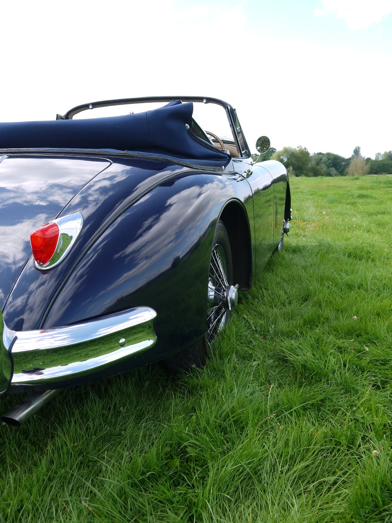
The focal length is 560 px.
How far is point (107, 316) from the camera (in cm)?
173.8
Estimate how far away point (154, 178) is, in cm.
208.9
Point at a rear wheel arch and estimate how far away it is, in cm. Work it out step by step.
Position in the image: (239, 242)
Opposite edges: (233, 200), (246, 289)
Size in pixels = sqrt((246 - 233)^2 + (289 - 200)^2) = 90 px
Real size ≈ 44.2 cm
Depth = focal length * real size / size in pixels = 560 * 44.2 / 90 = 275.0 cm
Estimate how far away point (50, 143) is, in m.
2.412
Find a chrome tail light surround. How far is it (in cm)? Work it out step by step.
Position in the image: (64, 239)
Opposite edges: (46, 270), (79, 212)
Size in pixels = sqrt((79 - 46)^2 + (270 - 212)^2) = 67 px
Real size ≈ 21.6 cm
Depth = focal length * real size / size in pixels = 560 * 21.6 / 67 = 180.5 cm
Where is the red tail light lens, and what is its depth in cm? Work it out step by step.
Position in the image: (44, 242)
Opposite edges: (39, 263), (50, 223)
Size in pixels = sqrt((50 - 39)^2 + (263 - 223)^2) = 41 px
Real size ≈ 13.2 cm
Depth = focal length * real size / size in pixels = 560 * 13.2 / 41 = 180.3 cm
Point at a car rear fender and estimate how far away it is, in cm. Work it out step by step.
Position in the image: (153, 261)
Opposite edges: (49, 327), (236, 179)
Size in pixels = sqrt((236 - 49)^2 + (327 - 179)^2) = 238 px
Real size ≈ 80.6 cm
Depth = focal length * real size / size in pixels = 560 * 80.6 / 238 = 189.6 cm
